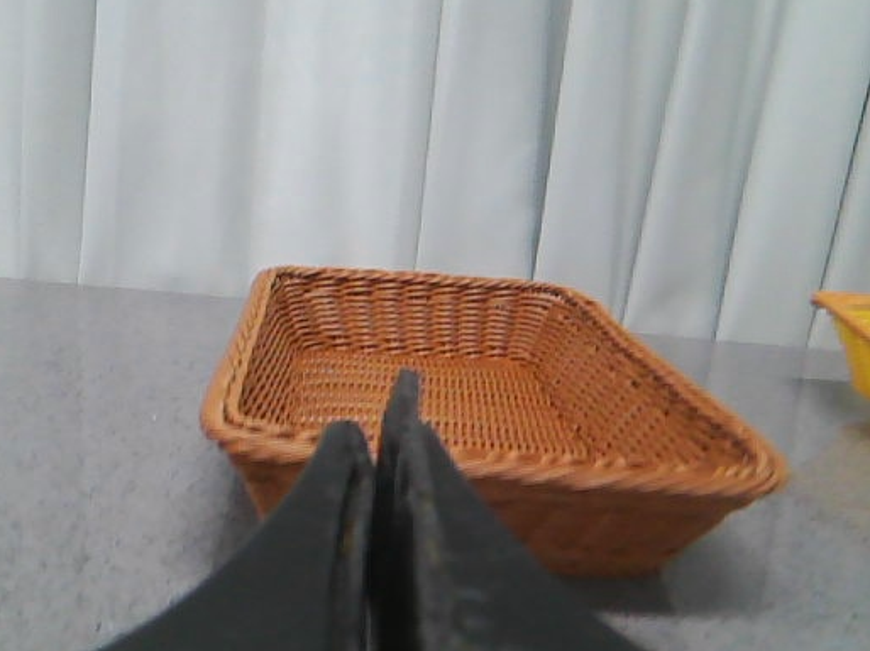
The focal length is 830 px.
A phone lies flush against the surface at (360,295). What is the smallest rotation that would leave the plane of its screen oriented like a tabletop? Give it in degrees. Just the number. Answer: 70
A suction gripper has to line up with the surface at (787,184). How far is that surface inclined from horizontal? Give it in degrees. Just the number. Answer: 89
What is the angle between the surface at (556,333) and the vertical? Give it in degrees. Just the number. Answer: 26
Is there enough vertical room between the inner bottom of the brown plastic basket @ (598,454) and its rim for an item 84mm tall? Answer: Nope
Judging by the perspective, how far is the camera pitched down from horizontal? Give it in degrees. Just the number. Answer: 14
